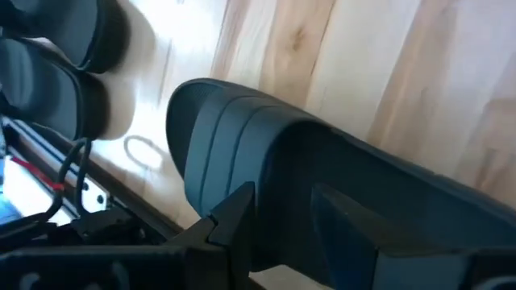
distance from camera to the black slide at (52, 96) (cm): 29.4
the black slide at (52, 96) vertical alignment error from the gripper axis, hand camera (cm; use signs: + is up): 1.0
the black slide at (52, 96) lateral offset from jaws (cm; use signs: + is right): -24.7
